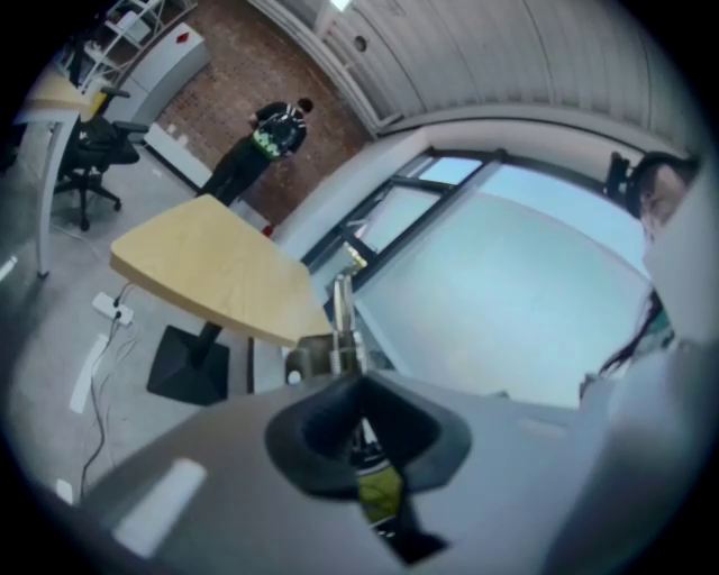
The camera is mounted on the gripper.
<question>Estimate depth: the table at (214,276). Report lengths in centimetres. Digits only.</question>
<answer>32</answer>
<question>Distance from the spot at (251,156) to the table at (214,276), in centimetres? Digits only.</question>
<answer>168</answer>
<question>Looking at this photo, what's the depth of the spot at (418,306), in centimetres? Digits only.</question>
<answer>94</answer>
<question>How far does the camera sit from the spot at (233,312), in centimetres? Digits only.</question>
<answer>30</answer>
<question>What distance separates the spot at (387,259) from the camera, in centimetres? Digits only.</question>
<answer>115</answer>
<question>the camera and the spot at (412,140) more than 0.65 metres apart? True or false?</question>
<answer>True</answer>
